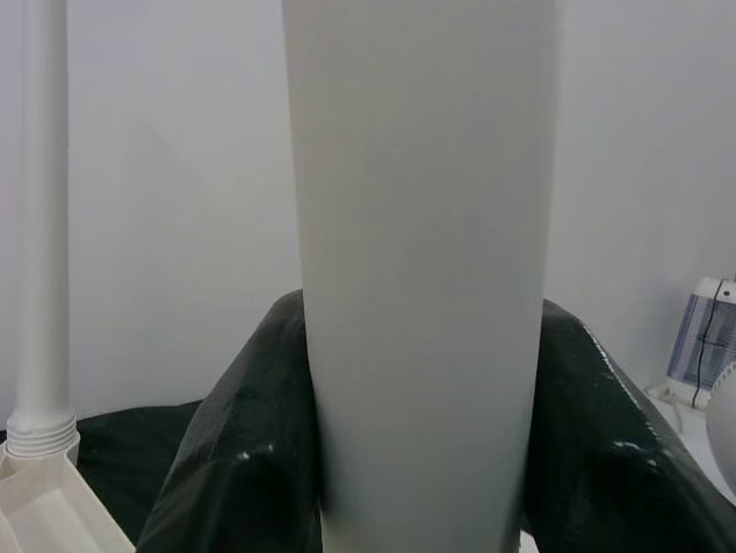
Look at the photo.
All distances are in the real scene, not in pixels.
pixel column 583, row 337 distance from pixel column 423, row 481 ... 3.0 cm.
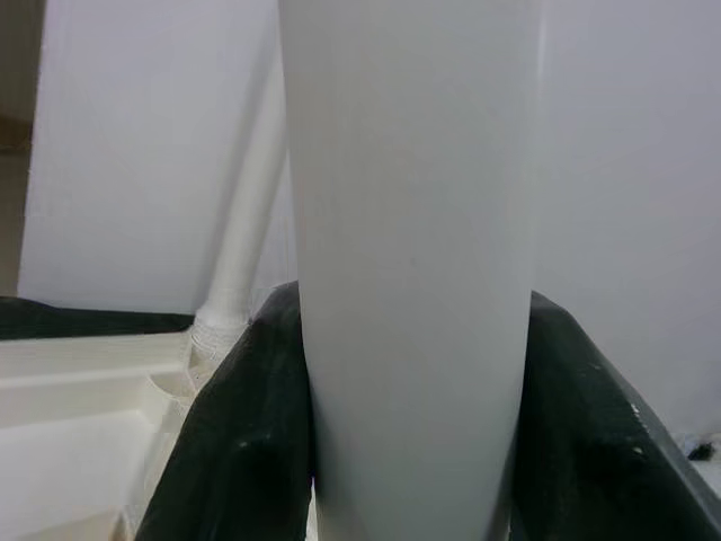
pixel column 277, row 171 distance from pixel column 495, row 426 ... 33.4 cm.
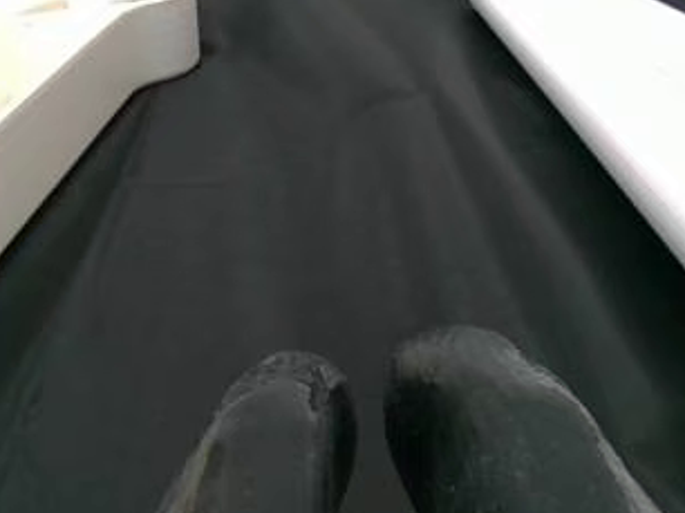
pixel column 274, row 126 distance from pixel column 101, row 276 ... 10.6 cm.
